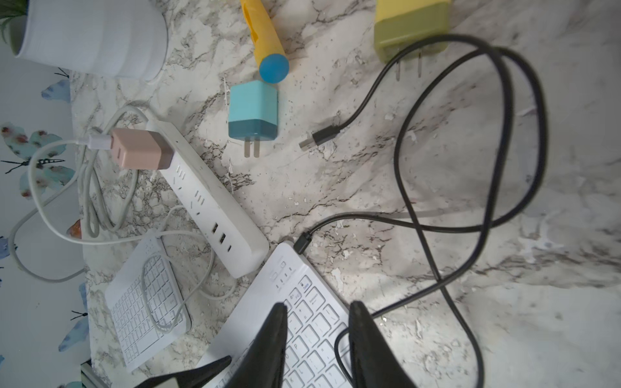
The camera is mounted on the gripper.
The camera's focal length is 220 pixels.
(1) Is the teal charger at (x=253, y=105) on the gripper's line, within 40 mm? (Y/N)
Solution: N
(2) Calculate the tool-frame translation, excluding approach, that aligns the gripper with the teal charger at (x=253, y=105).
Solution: left: 5.2 cm and up: 6.7 cm
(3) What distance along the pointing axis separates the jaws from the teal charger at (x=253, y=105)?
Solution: 13.5 cm
